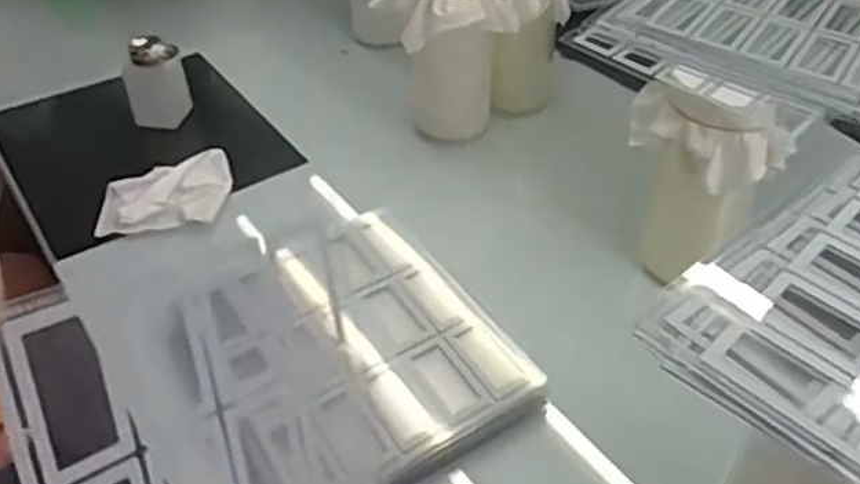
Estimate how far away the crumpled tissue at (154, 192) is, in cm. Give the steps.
Edges: (94, 227), (233, 180)
True span: about 16.0 cm
Apparent span = sqrt((233 - 94)^2 + (227 - 180)^2) = 147 px
Focal length: about 780 px
Distance from the camera = focal length * true span / apparent span = 780 * 16.0 / 147 = 84.9 cm
